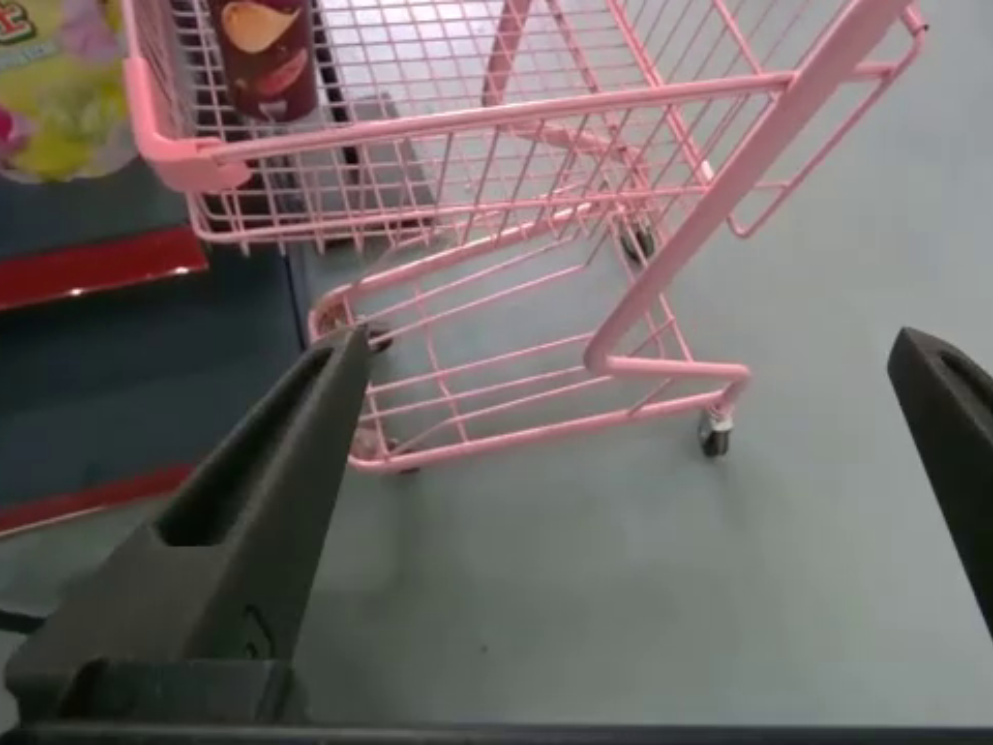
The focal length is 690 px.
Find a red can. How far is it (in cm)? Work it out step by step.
Pixel: (276, 32)
Endpoints: (224, 63), (313, 56)
Span in pixels = √((313 - 224)² + (63 - 56)²) = 89 px
True span ≈ 6.0 cm
Distance from the camera = focal length · true span / span in pixels = 690 · 6.0 / 89 = 46.5 cm
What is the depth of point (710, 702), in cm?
96.0
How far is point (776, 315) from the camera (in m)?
1.225
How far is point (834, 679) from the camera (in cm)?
99.1
